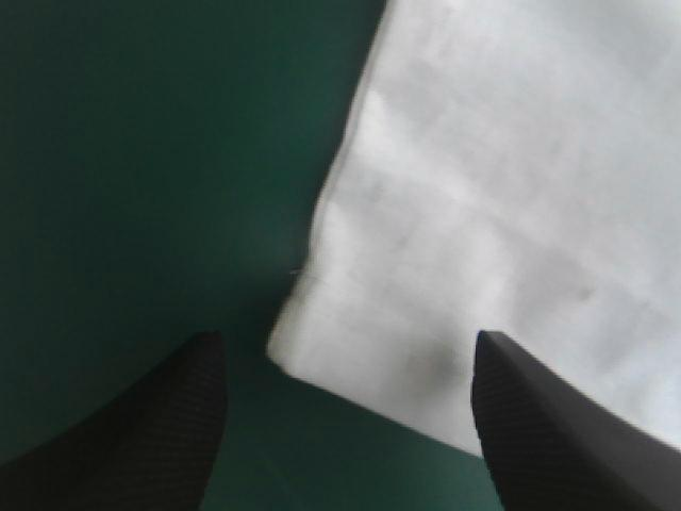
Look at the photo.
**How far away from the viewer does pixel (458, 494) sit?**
13.6cm.

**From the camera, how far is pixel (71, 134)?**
13.4cm.

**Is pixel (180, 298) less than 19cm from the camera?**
Yep.

